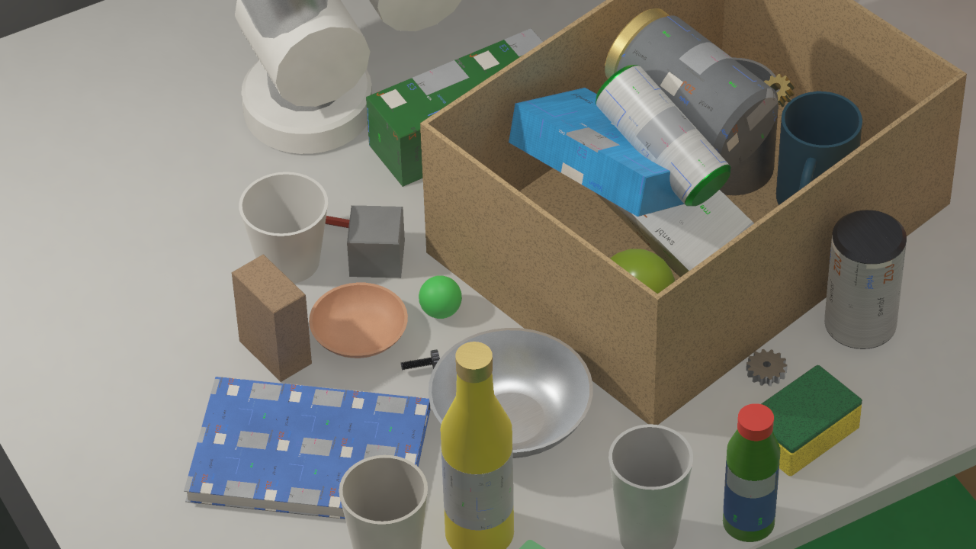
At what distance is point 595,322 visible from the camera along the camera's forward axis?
2.77 m

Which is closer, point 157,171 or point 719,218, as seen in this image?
point 719,218

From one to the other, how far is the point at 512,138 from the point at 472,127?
0.131 ft

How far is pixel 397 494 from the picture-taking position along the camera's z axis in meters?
2.66

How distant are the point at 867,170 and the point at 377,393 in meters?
0.48

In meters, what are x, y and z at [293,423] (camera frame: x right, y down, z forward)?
(-0.172, 0.132, 2.782)

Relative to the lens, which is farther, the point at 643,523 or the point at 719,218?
the point at 719,218

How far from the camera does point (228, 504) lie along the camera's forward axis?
8.987ft

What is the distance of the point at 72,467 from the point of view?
277.3 centimetres

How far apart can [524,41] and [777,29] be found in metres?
0.24

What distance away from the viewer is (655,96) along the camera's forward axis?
110.41 inches

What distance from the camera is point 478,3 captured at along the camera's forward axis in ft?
10.43

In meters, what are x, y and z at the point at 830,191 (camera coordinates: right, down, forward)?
(0.305, -0.074, 2.784)

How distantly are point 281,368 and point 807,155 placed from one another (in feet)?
1.72

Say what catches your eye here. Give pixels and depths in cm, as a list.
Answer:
- box [271, 317]: 277.5 cm
- bowl [358, 319]: 288.1 cm

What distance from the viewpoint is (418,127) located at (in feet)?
9.72

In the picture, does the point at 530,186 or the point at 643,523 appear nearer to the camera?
the point at 643,523

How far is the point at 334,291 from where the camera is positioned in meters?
2.88
